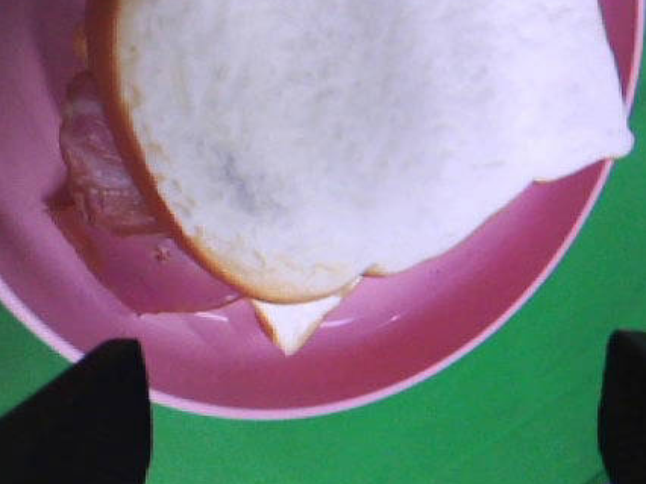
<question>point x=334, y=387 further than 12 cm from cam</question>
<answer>Yes.</answer>
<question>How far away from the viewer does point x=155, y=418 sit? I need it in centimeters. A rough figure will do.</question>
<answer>24 cm, roughly.</answer>
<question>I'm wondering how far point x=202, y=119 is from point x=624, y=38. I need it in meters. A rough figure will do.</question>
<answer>About 0.15 m.</answer>
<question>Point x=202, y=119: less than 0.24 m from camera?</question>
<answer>Yes.</answer>
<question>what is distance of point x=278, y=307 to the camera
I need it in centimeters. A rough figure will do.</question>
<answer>Point x=278, y=307 sits about 22 cm away.</answer>
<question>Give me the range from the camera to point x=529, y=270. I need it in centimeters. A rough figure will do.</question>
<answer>Maybe 25 cm.</answer>
